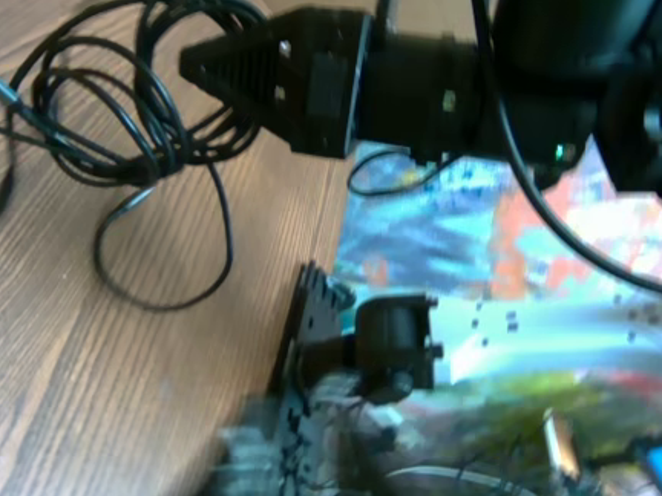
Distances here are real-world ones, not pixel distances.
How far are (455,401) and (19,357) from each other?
1363 millimetres

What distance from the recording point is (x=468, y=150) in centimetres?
24.4

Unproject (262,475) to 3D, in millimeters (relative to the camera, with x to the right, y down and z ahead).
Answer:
(-59, 196, 427)

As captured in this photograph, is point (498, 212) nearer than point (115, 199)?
No

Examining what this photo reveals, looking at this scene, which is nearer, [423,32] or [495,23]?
[495,23]

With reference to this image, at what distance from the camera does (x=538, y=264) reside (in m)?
1.135

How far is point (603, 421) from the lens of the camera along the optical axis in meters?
1.437

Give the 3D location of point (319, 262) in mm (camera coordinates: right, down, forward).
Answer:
(-16, 19, 665)

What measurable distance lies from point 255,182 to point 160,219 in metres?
0.171

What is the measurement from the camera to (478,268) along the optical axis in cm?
116.7

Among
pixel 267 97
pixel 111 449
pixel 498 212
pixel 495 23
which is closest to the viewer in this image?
pixel 495 23

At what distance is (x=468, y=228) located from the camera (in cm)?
109.9

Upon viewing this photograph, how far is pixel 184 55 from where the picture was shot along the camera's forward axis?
0.853ft

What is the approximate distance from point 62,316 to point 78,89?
20.7 cm

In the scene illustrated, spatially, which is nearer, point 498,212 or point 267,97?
point 267,97

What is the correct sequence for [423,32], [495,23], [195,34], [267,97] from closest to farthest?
[495,23]
[267,97]
[195,34]
[423,32]

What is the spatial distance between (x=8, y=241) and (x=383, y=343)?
29.8cm

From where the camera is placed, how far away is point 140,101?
0.263 metres

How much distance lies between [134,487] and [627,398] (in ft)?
4.579

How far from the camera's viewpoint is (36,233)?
0.350 metres

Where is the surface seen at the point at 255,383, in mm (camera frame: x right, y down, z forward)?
(-75, 133, 487)

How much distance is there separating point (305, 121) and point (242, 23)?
0.072m

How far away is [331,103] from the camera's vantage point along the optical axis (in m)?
0.222
